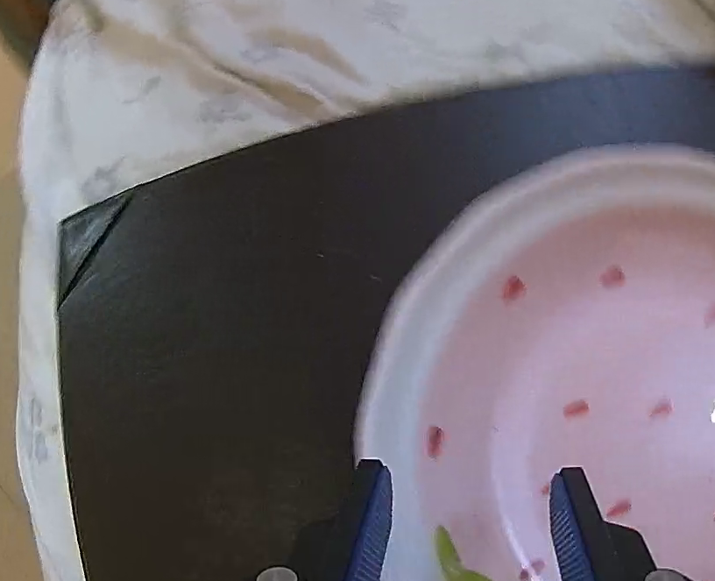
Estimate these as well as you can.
> Which sits in front relative to the camera, the spot at pixel column 616, row 334 or the spot at pixel column 533, row 542?
The spot at pixel column 533, row 542
> What's the 3D distance the spot at pixel column 566, row 214 to the pink plate @ column 649, row 343?
About 2.0 in
> depth check: the spot at pixel column 566, row 214 beyond the spot at pixel column 462, row 6? Yes or no?
No
> Camera distance of the spot at pixel column 105, row 182?
About 10.3 in
> What depth would a depth sensor at the camera report for the pink plate @ column 649, row 343?
About 6.1 in
